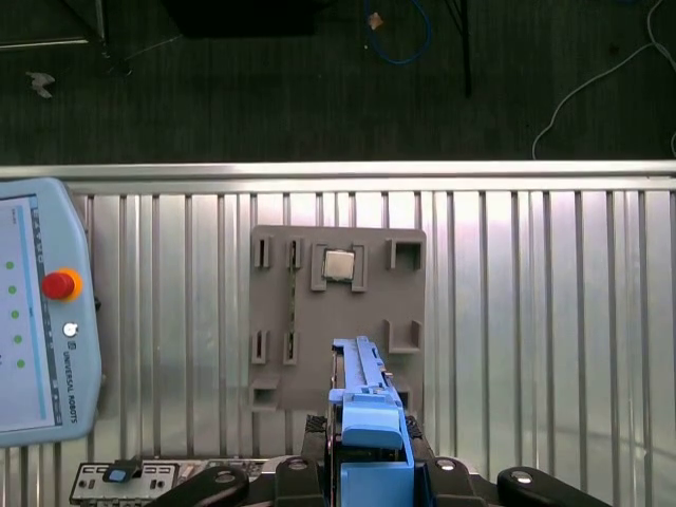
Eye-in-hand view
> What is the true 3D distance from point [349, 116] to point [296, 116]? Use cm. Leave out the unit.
16.9
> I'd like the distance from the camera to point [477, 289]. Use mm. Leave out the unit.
508
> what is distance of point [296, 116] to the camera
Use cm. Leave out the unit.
133.2
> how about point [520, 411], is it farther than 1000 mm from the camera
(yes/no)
No
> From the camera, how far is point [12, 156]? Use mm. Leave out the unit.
1315
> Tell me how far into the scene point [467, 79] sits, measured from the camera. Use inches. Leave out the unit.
52.1
